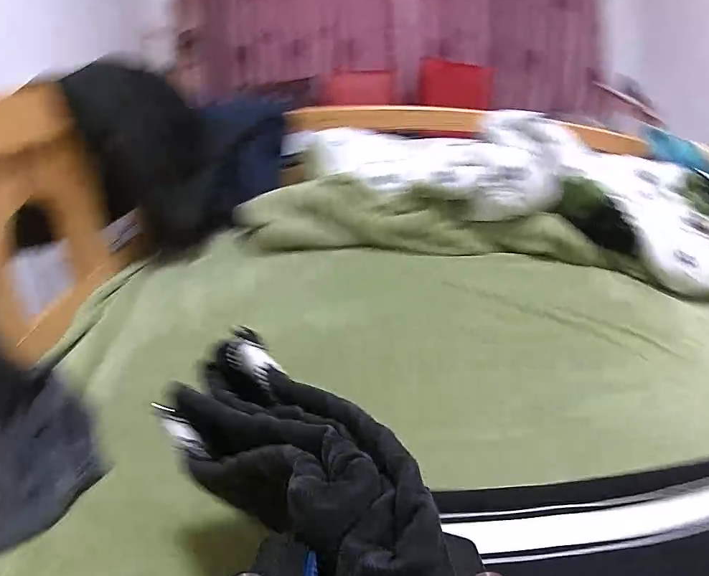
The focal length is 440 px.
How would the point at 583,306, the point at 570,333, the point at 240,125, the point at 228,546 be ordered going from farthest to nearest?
the point at 240,125
the point at 583,306
the point at 570,333
the point at 228,546

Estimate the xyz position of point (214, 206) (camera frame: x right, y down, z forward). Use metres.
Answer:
(-0.302, -0.187, 0.933)

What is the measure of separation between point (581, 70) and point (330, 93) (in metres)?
1.442

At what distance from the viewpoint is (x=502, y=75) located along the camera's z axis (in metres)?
2.168

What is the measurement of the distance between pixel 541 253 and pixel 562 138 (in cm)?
24.3

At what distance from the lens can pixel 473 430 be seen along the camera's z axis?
0.384 meters

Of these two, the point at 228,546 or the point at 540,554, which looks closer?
the point at 540,554

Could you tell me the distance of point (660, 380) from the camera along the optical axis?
44.7 centimetres

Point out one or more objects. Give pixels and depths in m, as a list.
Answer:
- pants (696,549): 0.209 m

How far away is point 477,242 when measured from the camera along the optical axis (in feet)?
2.626

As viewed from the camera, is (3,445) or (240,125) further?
(240,125)

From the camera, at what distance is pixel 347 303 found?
2.050 feet

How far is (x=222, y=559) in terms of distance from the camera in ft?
0.863

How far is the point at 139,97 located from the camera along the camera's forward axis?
686mm

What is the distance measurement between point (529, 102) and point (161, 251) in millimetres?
2175

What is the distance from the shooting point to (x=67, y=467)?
322mm

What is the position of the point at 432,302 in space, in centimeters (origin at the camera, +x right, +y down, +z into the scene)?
(11.0, 1.9, 62.4)

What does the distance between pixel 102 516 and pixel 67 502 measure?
0.045m
